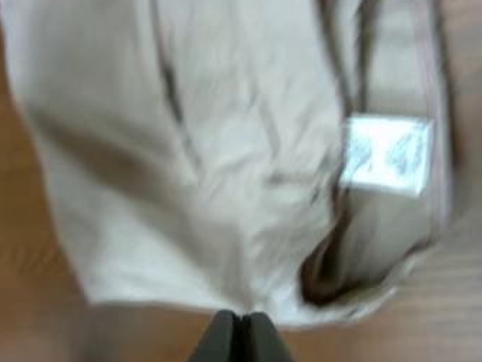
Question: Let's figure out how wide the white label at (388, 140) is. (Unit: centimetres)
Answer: 4.1

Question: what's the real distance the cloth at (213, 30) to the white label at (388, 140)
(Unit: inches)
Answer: 4.5

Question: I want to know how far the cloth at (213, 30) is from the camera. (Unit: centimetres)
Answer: 26.1

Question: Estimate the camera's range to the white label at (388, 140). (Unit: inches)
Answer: 9.3

